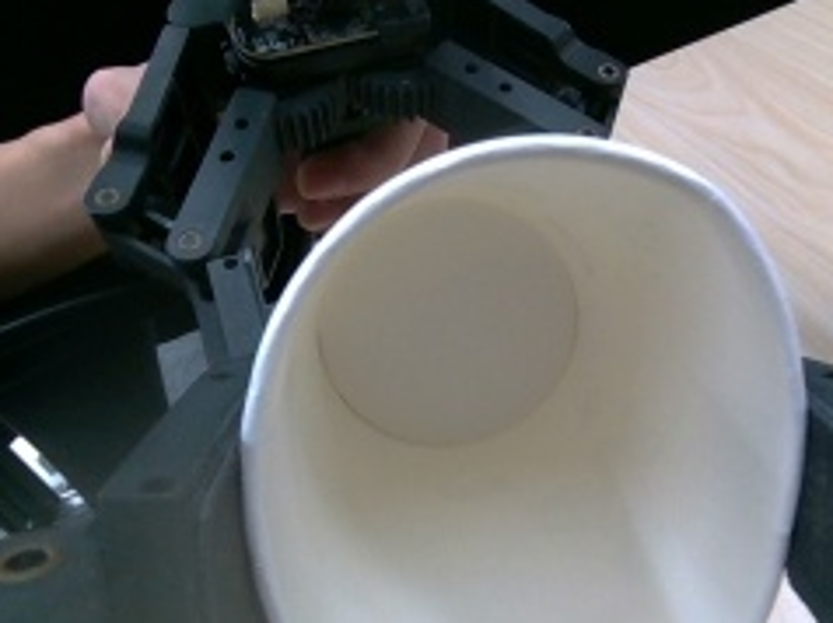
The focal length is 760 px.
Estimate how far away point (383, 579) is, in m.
0.11
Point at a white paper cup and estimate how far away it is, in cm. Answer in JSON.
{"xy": [523, 418], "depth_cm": 16.0}
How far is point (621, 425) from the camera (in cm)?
13.1
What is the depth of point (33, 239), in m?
0.35
